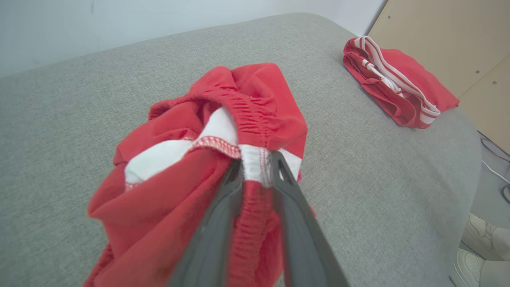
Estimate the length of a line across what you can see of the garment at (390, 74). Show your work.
Actual size ~ 16.1 cm
Edge pixels: (354, 38), (434, 118)
Apparent size = sqrt((434 - 354)**2 + (118 - 38)**2) = 113 px
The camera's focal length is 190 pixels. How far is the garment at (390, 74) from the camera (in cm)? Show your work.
Distance from the camera = focal length * actual size / apparent size = 190 * 16.1 / 113 = 27.1 cm
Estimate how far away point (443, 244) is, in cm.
18.5
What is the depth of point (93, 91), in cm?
19.2
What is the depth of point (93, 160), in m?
0.148
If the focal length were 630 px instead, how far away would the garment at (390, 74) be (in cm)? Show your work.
Distance from the camera = focal length * actual size / apparent size = 630 * 16.1 / 113 = 89.8 cm
